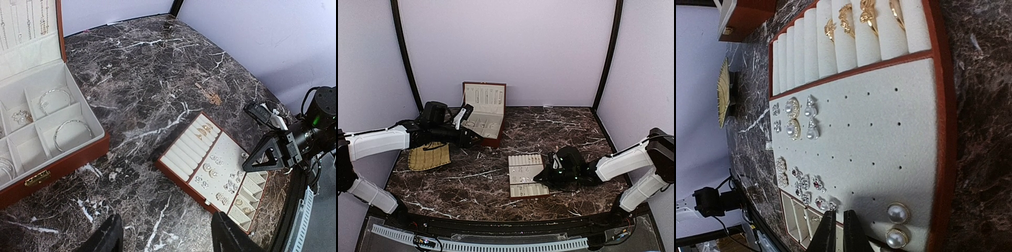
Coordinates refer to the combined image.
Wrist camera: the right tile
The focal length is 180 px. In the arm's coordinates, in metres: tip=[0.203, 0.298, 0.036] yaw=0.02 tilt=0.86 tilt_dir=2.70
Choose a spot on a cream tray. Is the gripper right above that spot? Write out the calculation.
Cream tray: pixel (943, 115)
Going straight down, the gripper lands at: (847, 213)
Gap right in the image ~ 0.048 m
Gap up in the image ~ 0.058 m
Image right, in the arm's axes = (cos(yaw), sin(yaw)) = (cos(0.02), sin(0.02)) = (1.000, 0.020)
Image up, in the arm's axes = (-sin(yaw), cos(yaw)) = (-0.020, 1.000)
Move = gap right * image right + gap up * image up = 0.048 * (1.000, 0.020) + 0.058 * (-0.020, 1.000) = (0.047, 0.059) m
Target = tip + move = (0.203, 0.298) + (0.047, 0.059) = (0.250, 0.357) m
Distance to move = sqrt(0.047**2 + 0.059**2) = 0.075 m
Lined up (within 0.02 m)? 0.075 >= 0.02, so no
